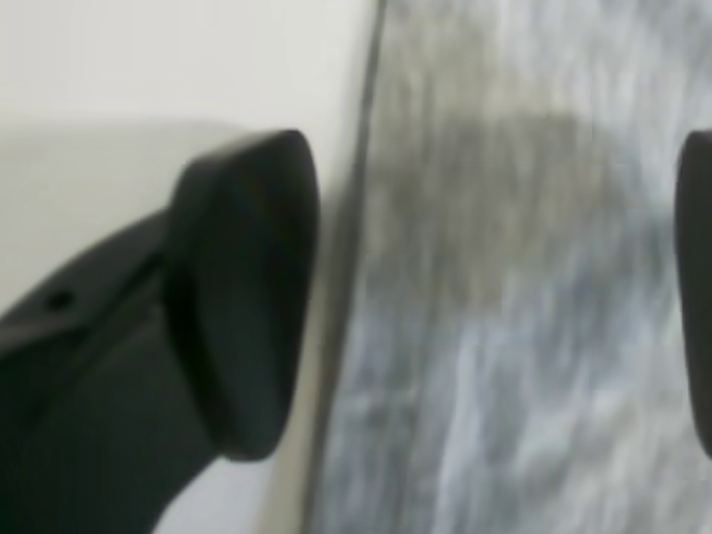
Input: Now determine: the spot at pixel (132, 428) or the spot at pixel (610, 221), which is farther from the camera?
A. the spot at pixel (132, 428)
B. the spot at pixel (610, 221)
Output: B.
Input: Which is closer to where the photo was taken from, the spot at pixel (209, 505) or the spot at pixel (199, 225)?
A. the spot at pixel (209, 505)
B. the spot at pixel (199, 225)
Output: B.
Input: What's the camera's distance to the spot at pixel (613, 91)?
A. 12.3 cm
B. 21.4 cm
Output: A.
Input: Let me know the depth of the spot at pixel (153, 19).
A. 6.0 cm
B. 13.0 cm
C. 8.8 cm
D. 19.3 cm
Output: B.
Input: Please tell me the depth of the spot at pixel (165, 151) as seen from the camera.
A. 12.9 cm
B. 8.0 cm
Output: A.
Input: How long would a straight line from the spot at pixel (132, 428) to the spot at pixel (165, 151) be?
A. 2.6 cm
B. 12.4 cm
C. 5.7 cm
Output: C.
